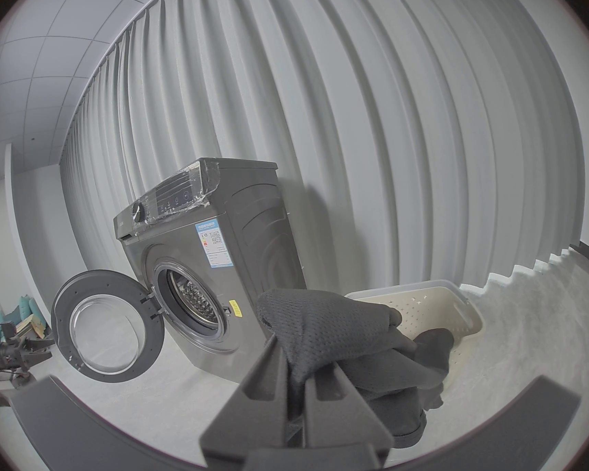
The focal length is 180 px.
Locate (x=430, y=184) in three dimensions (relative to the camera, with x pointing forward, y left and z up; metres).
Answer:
(0.683, -0.626, 0.237)

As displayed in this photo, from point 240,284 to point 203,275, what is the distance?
4.68 inches

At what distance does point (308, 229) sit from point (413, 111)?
74.3cm

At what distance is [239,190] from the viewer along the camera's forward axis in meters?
0.429

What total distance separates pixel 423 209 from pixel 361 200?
11.43 inches

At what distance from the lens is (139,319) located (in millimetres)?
504

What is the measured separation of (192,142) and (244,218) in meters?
0.797

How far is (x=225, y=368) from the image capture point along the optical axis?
1.953 ft

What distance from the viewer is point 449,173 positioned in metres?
0.620

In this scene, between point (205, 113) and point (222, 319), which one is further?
point (205, 113)

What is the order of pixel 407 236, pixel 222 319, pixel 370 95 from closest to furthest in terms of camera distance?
pixel 222 319 < pixel 370 95 < pixel 407 236

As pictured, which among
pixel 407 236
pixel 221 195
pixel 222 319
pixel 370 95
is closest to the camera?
pixel 221 195

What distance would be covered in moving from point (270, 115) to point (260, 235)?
62.0cm

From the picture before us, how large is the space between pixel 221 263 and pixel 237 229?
8.6 cm

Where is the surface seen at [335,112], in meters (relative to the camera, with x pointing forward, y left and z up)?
(0.720, -0.193, 0.574)

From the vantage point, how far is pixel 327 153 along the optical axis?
749 mm

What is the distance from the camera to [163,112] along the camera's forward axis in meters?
0.864

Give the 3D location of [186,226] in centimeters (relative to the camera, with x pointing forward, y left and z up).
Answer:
(37.8, 25.3, 2.3)

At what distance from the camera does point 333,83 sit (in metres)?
0.653

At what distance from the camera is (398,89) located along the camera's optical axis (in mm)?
552

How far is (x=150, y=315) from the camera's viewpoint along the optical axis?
0.538 metres

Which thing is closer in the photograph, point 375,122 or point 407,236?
point 375,122
